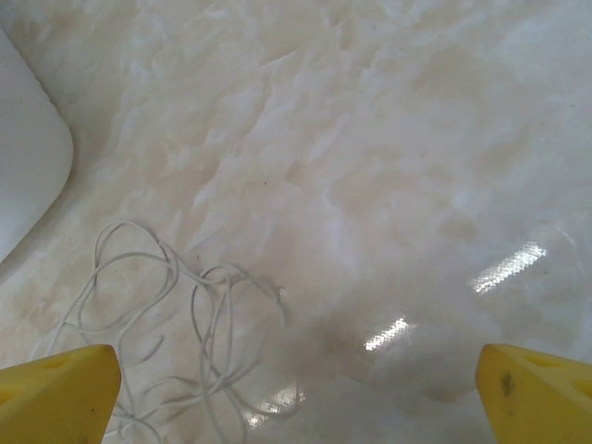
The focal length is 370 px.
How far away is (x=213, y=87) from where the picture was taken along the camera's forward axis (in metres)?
0.21

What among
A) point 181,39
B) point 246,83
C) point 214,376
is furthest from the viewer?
point 181,39

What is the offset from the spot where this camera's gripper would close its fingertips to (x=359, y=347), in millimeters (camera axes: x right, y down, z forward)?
(26, 16, 59)

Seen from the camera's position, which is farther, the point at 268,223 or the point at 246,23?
the point at 246,23

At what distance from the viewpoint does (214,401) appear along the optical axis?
0.558 feet

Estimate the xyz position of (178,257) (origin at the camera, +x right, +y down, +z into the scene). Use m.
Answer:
(-0.063, 0.017, 0.194)

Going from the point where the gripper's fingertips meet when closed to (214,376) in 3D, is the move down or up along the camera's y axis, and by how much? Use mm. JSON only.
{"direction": "down", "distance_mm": 37}

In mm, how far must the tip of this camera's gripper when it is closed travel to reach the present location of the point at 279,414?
81

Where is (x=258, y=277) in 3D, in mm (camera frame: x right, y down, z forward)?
(-18, 25, 176)

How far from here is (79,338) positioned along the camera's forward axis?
8.13 inches

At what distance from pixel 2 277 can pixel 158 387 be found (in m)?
0.15

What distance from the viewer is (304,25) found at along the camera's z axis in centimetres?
19.8

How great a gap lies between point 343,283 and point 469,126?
87 mm

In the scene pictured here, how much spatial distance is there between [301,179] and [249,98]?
0.196ft

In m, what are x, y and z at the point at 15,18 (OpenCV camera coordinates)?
(-0.235, -0.174, 0.302)

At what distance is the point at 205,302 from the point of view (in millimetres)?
183

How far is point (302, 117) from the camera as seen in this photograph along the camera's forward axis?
7.33 inches

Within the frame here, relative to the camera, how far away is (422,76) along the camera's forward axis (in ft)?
0.55

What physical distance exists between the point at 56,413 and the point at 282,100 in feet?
0.54

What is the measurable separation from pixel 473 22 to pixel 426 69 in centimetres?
2.9

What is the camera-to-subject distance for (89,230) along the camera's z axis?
222 mm

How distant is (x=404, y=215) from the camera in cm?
15.8

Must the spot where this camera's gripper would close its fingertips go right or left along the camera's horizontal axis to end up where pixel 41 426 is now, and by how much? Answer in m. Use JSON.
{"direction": "left", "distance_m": 0.048}

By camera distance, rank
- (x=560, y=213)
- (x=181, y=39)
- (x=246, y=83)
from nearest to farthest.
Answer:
(x=560, y=213) → (x=246, y=83) → (x=181, y=39)

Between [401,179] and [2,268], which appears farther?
[2,268]

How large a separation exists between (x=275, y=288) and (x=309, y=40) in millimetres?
132

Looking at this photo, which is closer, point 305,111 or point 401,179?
point 401,179
